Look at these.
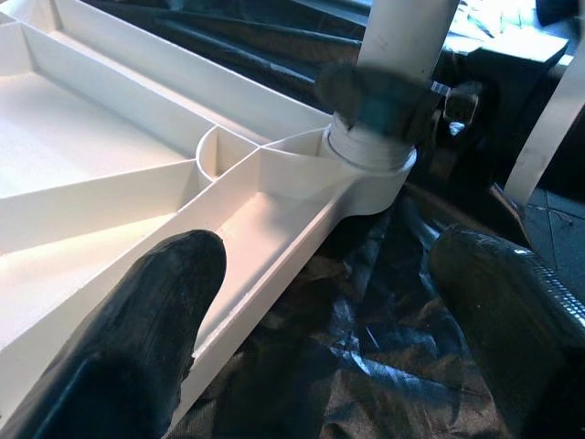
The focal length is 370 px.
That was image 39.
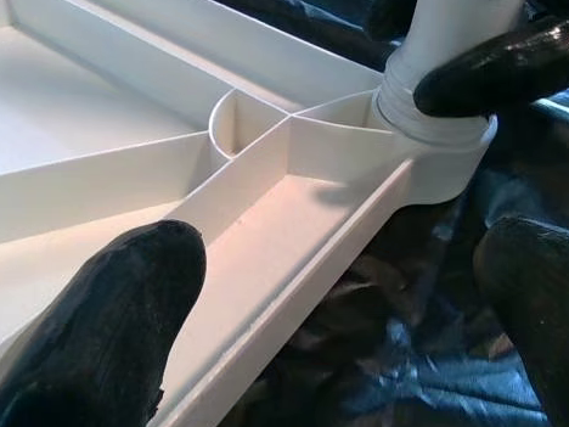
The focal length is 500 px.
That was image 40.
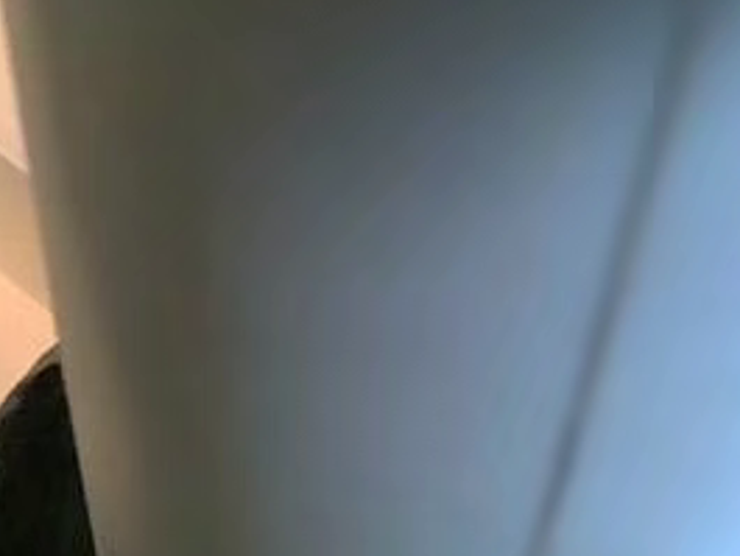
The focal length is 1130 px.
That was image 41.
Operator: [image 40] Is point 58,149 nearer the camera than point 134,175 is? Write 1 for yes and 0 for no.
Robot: 0
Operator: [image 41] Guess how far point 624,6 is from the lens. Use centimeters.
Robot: Seen from the camera, point 624,6 lies at a depth of 4.6 cm.
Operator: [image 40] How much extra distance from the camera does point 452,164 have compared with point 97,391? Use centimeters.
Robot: Relative to the camera, point 452,164 is deeper than point 97,391 by 13.9 cm.
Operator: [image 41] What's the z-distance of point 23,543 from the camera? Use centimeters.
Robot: The camera depth at point 23,543 is 6.3 cm.
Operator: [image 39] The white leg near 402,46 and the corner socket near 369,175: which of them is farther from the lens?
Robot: Of the two, the white leg near 402,46 and the corner socket near 369,175, the farther is the corner socket.
